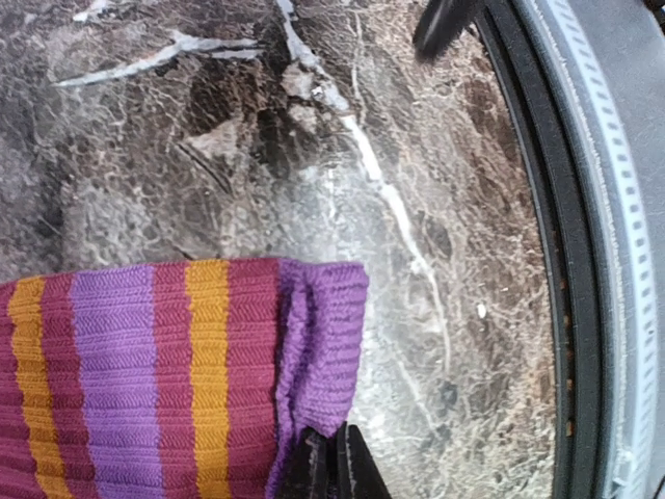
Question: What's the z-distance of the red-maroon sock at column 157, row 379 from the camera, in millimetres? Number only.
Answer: 82

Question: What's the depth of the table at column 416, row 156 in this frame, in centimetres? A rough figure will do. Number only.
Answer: 12

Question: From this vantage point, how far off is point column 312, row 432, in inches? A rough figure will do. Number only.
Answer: 3

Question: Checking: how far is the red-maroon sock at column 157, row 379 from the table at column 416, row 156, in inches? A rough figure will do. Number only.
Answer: 4

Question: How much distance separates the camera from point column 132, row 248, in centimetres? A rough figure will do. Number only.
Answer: 9

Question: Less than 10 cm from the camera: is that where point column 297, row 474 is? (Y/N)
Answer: Y

